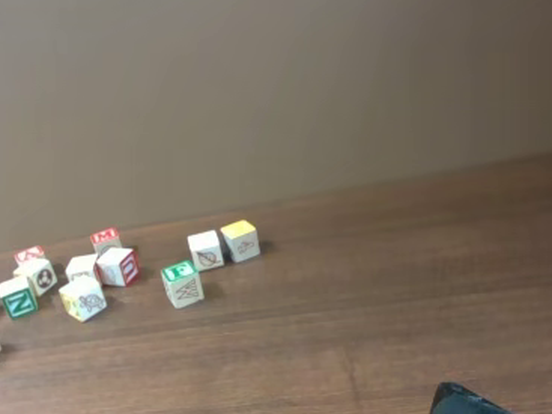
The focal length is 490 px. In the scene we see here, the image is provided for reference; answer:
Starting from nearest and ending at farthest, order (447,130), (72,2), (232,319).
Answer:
(232,319) → (72,2) → (447,130)

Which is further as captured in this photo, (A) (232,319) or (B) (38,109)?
(B) (38,109)

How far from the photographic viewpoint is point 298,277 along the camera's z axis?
0.469 meters

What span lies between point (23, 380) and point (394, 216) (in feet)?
1.327

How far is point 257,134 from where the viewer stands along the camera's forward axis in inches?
23.64

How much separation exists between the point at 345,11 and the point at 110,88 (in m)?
0.276

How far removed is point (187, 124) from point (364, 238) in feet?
0.803

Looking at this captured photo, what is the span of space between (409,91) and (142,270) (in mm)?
370

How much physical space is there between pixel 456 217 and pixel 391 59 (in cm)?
19.3

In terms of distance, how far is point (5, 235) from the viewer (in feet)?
1.996

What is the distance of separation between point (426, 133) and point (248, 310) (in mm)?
333

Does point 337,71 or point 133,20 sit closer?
point 133,20

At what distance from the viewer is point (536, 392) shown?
32.1cm

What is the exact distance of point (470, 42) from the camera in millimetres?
590

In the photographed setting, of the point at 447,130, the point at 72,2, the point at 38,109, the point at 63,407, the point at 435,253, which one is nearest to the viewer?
the point at 63,407

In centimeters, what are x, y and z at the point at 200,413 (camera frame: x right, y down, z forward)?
(-5.2, 14.3, 32.8)

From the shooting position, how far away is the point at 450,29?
58.1 centimetres

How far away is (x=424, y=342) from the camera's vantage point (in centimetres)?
37.0

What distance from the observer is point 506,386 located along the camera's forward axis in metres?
0.328

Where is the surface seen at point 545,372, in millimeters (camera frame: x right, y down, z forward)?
(168, 105, 335)

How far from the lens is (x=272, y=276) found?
1.564 ft

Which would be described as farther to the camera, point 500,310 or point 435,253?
point 435,253

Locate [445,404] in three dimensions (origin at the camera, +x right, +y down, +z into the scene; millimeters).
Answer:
(31, 36, 94)
